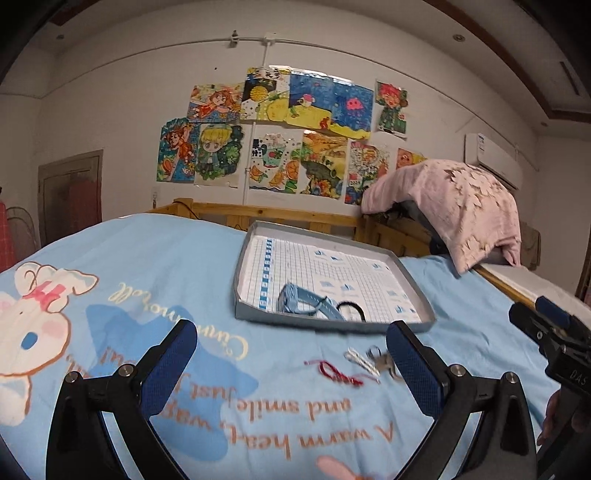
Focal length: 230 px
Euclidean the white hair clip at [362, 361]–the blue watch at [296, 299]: 125 millimetres
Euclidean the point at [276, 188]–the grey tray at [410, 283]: 928 millimetres
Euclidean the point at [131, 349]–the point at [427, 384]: 247 millimetres
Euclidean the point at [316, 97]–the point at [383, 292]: 1143 millimetres
